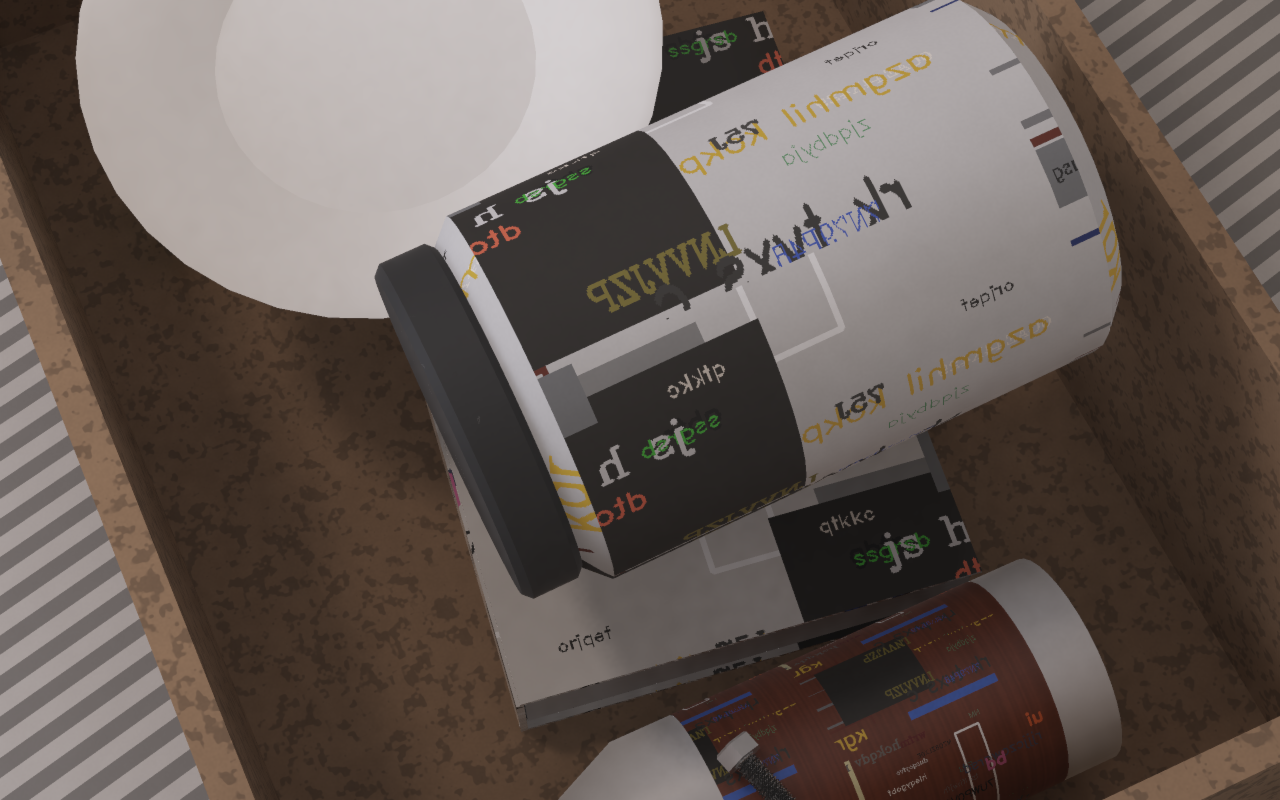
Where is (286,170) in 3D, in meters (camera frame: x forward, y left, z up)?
(0.579, 0.091, 0.059)

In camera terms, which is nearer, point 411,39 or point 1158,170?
point 1158,170

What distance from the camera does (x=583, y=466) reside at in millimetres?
468

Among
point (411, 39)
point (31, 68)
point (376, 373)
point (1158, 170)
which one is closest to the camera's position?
point (1158, 170)

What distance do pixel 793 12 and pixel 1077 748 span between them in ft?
0.834

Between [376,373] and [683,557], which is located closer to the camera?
[683,557]

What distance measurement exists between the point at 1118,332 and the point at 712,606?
12.7 centimetres

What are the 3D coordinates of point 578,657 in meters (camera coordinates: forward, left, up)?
(0.578, 0.016, -0.066)

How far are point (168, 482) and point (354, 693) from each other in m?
0.082

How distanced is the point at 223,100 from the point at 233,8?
0.026m

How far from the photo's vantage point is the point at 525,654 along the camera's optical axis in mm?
579

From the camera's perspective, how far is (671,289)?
1.536 ft

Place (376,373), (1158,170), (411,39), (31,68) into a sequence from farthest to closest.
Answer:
(31,68), (376,373), (411,39), (1158,170)

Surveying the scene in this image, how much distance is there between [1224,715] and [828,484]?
0.395 feet

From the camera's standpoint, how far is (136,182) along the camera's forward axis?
564 mm

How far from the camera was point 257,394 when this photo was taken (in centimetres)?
63.6

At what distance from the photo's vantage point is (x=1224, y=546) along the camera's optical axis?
0.574 m

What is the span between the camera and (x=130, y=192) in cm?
56.2

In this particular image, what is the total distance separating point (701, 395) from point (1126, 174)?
0.447ft

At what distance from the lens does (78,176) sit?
66.7cm

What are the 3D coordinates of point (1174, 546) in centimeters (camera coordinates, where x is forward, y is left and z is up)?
(60.5, -14.3, -3.9)

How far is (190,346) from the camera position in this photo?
0.642 metres
